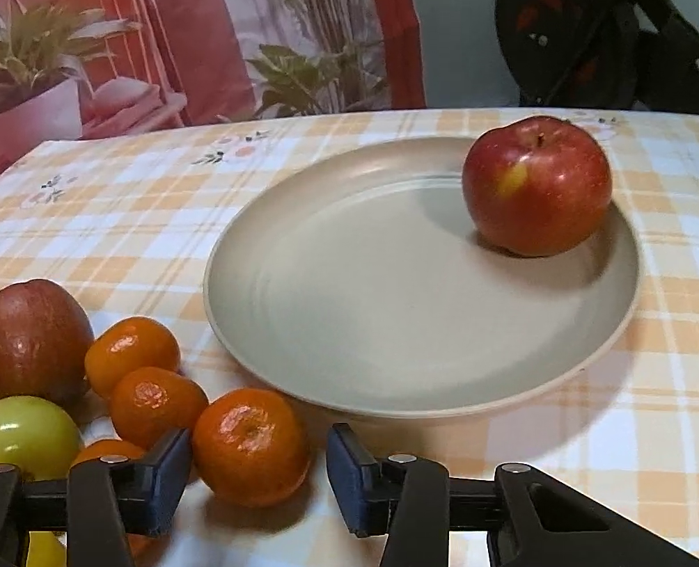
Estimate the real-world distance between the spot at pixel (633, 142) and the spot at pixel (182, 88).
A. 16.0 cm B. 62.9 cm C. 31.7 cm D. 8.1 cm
B
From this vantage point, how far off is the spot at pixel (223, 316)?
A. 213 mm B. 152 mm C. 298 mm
A
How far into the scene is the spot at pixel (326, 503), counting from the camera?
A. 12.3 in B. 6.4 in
B
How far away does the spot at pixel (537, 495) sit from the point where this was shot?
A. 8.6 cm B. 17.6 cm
A
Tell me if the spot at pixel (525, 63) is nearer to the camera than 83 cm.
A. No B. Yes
A
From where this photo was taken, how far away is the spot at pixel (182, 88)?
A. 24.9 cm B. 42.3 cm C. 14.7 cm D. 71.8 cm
D
